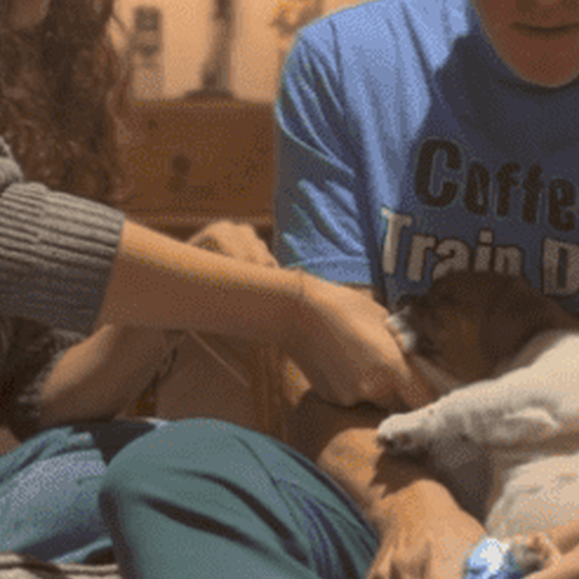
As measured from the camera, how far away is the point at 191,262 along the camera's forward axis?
101 cm

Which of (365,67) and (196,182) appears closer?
(365,67)

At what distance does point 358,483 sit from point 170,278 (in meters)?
0.18

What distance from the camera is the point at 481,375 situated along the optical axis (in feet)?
3.39

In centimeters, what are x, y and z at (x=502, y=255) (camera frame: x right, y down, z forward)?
(15, -2, 108)

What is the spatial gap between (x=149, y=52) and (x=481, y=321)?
1.88 meters

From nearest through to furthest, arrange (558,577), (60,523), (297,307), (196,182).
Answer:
1. (558,577)
2. (297,307)
3. (60,523)
4. (196,182)

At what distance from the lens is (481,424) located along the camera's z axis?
1.02 m

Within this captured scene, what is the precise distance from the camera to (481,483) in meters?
1.05

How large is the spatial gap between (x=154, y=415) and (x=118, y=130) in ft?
0.89

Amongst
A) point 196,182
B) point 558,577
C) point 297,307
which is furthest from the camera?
point 196,182

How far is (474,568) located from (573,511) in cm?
11

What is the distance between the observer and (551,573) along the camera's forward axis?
85cm

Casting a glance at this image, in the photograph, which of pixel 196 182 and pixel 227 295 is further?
pixel 196 182

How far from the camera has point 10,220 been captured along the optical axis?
0.99 metres

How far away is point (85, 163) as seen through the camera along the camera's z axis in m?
1.25

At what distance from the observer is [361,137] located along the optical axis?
3.70 ft

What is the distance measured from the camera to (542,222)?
1.07 m

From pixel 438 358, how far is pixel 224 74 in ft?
6.29

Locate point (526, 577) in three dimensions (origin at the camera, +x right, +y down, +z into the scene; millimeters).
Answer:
(133, 162, 862)

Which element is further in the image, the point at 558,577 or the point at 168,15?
the point at 168,15

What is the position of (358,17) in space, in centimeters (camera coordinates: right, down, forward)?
(5, -20, 118)

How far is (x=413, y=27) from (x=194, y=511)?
460mm
